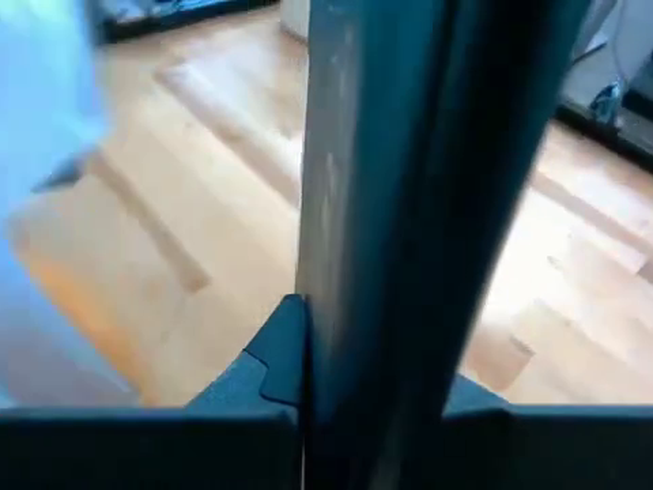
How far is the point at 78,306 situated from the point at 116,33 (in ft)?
1.14

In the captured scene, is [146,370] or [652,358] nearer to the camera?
[146,370]

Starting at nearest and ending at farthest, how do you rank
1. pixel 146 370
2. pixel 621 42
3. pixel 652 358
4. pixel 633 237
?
pixel 146 370
pixel 652 358
pixel 633 237
pixel 621 42

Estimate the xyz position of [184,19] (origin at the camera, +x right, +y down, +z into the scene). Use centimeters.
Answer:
(-17.2, -27.3, 52.1)

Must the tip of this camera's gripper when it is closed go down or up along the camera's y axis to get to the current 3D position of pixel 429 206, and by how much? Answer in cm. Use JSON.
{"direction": "up", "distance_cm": 2.3}

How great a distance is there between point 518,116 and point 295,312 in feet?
0.19

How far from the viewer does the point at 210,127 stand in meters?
0.41

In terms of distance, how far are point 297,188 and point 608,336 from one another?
0.855 feet

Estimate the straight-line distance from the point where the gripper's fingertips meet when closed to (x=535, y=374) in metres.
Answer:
0.25

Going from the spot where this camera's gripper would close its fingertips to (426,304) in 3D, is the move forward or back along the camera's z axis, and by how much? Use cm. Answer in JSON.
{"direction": "back", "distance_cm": 5.2}

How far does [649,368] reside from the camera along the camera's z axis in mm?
326

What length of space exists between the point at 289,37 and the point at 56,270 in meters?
0.40

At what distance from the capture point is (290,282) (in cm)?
31.5

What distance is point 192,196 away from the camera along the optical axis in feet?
1.15

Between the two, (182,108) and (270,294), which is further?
(182,108)

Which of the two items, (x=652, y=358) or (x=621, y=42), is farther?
(x=621, y=42)

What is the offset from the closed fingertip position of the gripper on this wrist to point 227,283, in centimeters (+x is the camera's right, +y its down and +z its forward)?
(-7.1, 0.8, 19.5)

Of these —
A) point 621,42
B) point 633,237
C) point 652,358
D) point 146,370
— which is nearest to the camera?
point 146,370

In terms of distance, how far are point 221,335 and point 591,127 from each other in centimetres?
46.3

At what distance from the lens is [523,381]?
30.0cm

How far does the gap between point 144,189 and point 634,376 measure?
382 mm

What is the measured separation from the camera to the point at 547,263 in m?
0.37

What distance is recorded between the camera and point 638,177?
1.565 ft

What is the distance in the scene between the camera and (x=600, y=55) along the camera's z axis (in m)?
2.65

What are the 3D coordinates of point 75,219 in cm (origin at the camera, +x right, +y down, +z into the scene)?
(-18.6, -1.9, 31.3)

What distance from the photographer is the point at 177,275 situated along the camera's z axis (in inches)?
11.85

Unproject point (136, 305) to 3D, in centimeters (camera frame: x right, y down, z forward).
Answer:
(-12.4, 4.0, 28.0)
